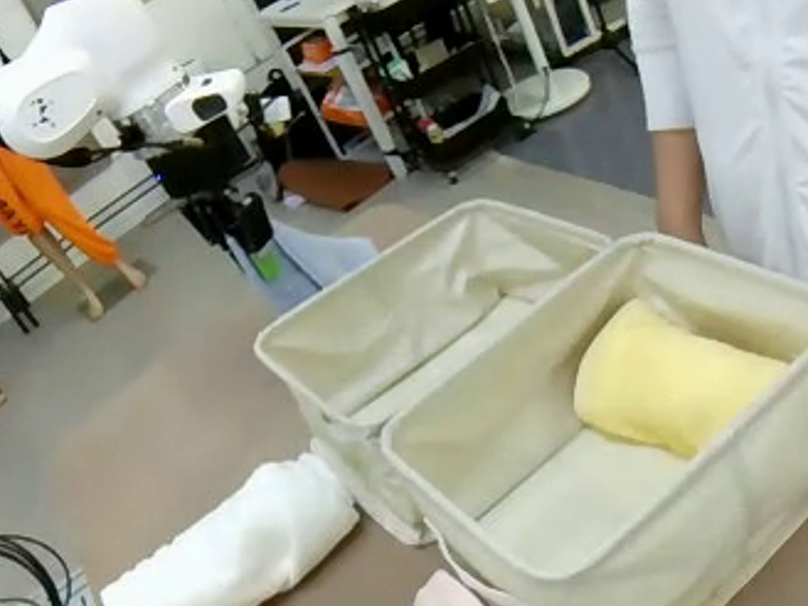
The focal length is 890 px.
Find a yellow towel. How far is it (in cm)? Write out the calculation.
Pixel: (663, 385)
Endpoints: (649, 444), (695, 335)
Span in pixels = √((695 − 649)² + (444 − 335)²) = 118 px
Actual span ≈ 9.1 cm
Distance = focal length × actual span / span in pixels = 890 × 9.1 / 118 = 68.6 cm
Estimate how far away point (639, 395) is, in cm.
65.7
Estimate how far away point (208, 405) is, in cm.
103.3
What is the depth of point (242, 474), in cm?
90.7
